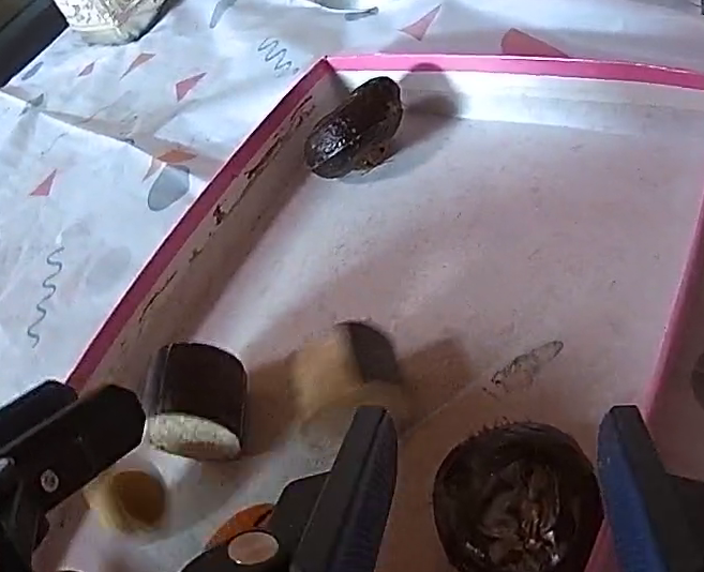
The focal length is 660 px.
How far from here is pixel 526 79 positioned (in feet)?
0.799

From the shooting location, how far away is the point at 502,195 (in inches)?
9.33

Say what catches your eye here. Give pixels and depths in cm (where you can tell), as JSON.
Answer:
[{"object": "dark wrinkled fruit", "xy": [356, 129], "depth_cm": 24.9}, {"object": "pink-rimmed tray", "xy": [686, 249]}, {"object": "yellowish fruit", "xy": [128, 498], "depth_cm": 20.1}, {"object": "dark round fruit", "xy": [519, 507], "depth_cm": 14.3}]

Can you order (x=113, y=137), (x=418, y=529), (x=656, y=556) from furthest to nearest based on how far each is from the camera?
(x=113, y=137) > (x=418, y=529) > (x=656, y=556)

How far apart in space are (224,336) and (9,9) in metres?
4.279

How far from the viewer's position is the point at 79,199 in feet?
1.261

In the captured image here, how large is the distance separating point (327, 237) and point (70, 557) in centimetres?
16.1

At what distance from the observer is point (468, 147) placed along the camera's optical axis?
260 millimetres

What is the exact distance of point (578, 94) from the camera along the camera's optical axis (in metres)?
0.234

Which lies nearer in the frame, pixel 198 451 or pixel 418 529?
pixel 418 529

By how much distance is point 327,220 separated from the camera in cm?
26.7

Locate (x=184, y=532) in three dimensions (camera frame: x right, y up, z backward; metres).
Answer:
(-0.058, -0.081, -0.204)

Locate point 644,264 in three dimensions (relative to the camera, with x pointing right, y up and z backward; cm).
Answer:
(9.2, 0.6, -19.4)

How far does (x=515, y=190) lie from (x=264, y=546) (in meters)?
0.183

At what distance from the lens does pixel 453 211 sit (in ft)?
0.792

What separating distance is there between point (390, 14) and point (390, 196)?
0.154 m

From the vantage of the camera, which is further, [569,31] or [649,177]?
[569,31]

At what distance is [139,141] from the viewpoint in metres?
0.388
